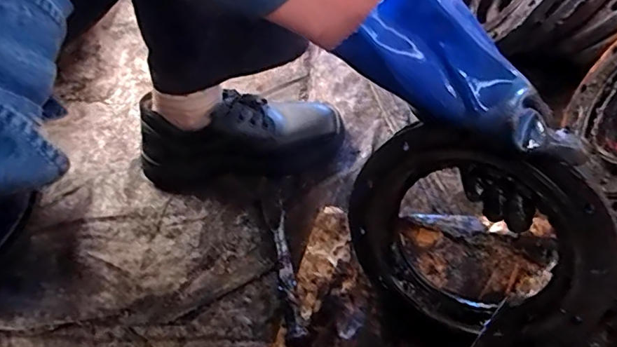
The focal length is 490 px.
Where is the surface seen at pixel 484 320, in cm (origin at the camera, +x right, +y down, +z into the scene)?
(17.3, 14.5, 46.3)

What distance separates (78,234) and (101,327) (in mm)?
130

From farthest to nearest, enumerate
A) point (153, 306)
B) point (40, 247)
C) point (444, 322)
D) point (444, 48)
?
point (40, 247) > point (153, 306) > point (444, 322) > point (444, 48)

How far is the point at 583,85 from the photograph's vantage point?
1.954 feet

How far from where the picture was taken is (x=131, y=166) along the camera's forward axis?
27.04 inches

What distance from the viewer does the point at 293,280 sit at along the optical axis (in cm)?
55.2

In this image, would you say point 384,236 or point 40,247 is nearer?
point 384,236

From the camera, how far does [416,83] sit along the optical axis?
35.7 cm

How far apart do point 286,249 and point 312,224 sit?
1.91 inches

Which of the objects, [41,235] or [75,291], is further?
[41,235]

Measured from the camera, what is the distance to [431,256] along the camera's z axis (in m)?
0.52

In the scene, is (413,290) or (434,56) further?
(413,290)

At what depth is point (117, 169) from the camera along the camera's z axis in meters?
0.69

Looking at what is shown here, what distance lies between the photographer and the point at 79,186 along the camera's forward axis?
2.225ft

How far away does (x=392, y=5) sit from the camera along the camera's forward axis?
0.33 m

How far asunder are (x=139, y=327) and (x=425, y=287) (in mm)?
316

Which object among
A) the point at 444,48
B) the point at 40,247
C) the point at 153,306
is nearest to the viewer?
the point at 444,48

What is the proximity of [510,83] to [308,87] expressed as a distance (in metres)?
0.43

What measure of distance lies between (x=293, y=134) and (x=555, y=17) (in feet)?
1.19

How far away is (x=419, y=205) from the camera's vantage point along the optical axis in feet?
1.97

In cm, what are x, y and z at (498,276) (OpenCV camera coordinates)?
(20.6, 11.2, 51.0)

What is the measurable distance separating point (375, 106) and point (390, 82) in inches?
13.50

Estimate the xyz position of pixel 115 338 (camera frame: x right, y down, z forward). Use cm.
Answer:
(-20.7, 17.9, 55.1)
